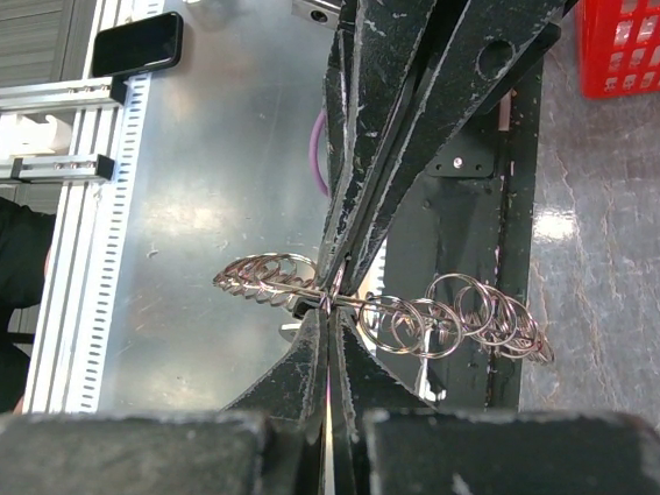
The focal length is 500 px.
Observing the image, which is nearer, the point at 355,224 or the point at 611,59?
the point at 355,224

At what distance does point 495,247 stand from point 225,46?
428 mm

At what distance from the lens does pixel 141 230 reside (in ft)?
2.134

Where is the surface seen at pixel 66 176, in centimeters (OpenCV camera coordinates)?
(-35.7, -9.6, 68.5)

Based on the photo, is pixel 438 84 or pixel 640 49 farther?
pixel 640 49

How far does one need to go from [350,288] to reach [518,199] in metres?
0.398

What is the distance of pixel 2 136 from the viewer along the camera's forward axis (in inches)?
30.27

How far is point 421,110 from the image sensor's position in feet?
0.412

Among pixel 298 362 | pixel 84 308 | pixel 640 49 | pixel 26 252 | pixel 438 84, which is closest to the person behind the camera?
pixel 298 362

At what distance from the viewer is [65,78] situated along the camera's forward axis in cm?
193.7

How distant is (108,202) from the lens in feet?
2.219

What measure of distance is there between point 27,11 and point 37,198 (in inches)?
47.28

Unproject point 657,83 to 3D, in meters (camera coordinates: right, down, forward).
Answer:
(0.293, -0.147, 0.446)

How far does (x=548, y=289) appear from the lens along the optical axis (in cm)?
47.2

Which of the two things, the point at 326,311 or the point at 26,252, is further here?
the point at 26,252

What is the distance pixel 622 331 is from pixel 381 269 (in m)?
0.232

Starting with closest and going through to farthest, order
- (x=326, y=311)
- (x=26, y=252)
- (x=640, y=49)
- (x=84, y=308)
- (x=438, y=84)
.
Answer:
(x=438, y=84)
(x=326, y=311)
(x=640, y=49)
(x=84, y=308)
(x=26, y=252)

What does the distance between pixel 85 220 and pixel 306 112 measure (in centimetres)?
34.1

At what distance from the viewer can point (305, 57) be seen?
609mm

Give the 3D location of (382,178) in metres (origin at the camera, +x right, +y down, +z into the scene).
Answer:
(0.014, -0.019, 0.138)

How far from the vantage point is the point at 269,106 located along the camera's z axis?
615 mm

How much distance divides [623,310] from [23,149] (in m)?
0.804

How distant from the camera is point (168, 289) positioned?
62.0cm
